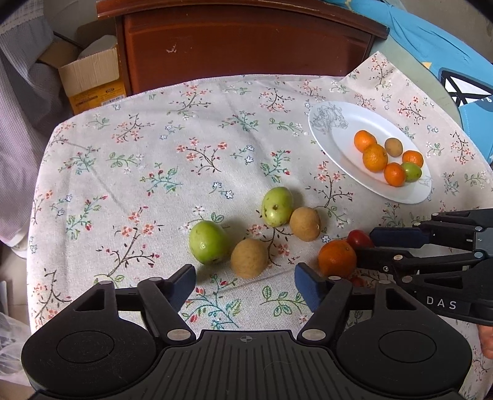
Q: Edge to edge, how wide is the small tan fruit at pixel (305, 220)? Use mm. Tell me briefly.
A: 26 millimeters or so.
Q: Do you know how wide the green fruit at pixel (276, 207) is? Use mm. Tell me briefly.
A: Somewhere near 27 millimeters.
